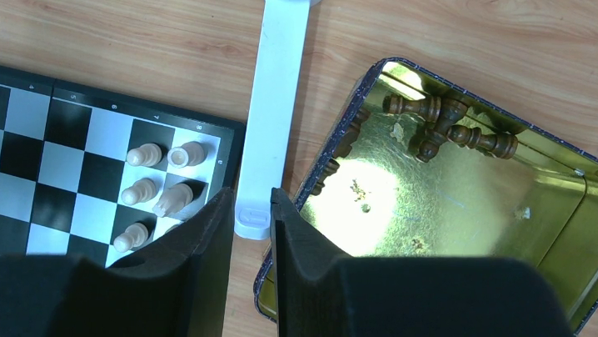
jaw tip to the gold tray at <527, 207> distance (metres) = 0.21
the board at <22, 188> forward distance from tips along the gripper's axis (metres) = 0.07
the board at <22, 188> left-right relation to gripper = left
